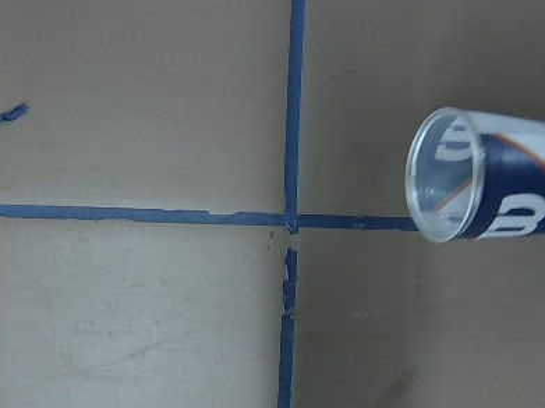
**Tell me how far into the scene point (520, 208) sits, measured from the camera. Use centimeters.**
34.2 centimeters

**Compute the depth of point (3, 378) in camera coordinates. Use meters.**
0.498 meters

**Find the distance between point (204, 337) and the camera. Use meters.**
0.499 meters

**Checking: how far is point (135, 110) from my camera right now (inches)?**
19.1 inches

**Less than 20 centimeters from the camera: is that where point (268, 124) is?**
no

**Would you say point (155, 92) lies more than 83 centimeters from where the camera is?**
no

